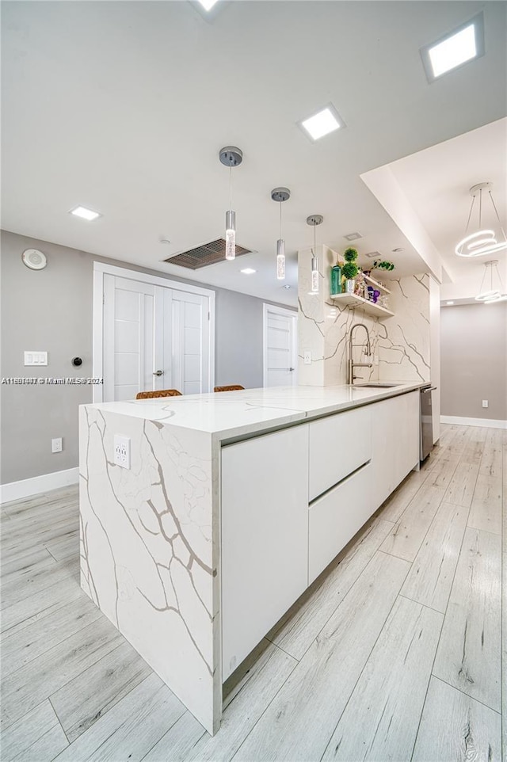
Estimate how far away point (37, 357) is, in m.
2.807
